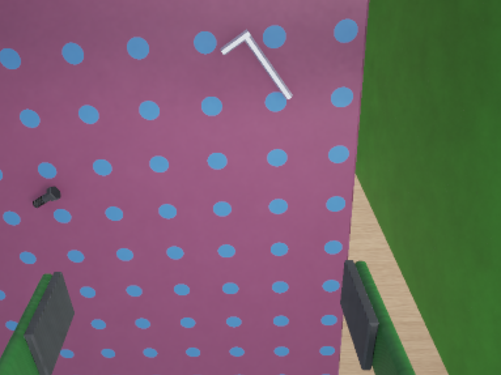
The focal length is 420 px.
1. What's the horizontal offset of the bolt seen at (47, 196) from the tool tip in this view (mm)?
150 to the left
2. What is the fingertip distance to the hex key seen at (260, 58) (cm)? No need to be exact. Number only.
23
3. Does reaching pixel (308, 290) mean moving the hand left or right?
right
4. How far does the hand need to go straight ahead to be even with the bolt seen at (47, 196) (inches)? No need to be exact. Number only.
9
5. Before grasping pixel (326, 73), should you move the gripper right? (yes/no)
yes
